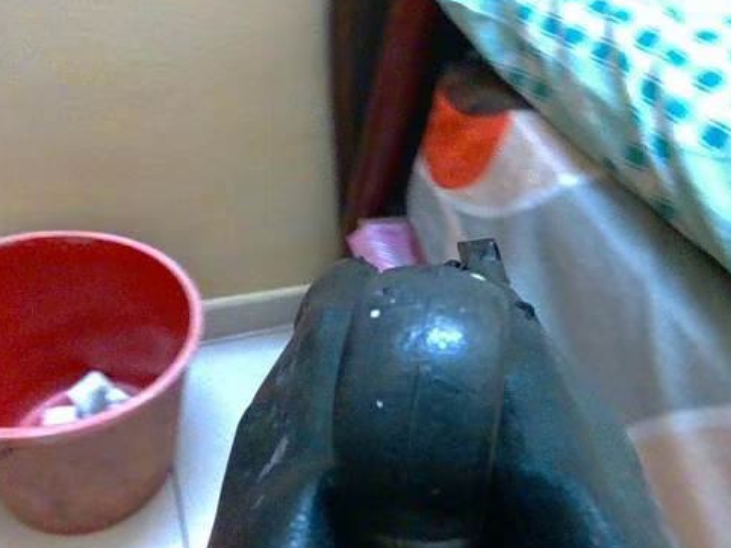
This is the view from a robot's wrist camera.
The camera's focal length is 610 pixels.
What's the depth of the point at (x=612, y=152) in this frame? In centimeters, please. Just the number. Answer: 42.2
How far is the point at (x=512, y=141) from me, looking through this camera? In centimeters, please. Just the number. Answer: 50.3
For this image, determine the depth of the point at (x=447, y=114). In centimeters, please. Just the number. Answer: 56.4
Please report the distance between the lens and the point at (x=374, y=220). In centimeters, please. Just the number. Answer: 71.1
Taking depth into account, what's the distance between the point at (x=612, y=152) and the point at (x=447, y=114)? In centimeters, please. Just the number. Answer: 18.2
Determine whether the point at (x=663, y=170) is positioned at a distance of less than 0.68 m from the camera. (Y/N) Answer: Y.
